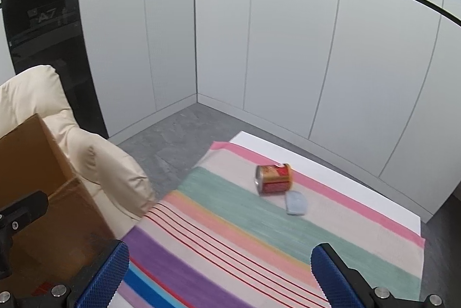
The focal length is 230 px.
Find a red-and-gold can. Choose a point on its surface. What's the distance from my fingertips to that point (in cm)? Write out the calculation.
Where the fingertips would meet: at (220, 240), depth ≈ 12.9 cm
Red-and-gold can: at (273, 179), depth ≈ 40.5 cm
Forward = object depth − fingertip depth = 40.5 − 12.9 = 27.6 cm
Right of the fingertips ≈ 9.9 cm
Down from the fingertips ≈ -3.6 cm
Straight-line distance = √(forward² + right² + down²) = √(27.6² + 9.9² + (-3.6)²) = 29.5 cm
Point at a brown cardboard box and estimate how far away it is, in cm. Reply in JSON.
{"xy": [26, 162], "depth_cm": 36.3}
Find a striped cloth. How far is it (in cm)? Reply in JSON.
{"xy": [220, 276], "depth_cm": 32.3}
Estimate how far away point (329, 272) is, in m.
0.085
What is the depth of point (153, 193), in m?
0.437
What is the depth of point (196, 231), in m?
0.380
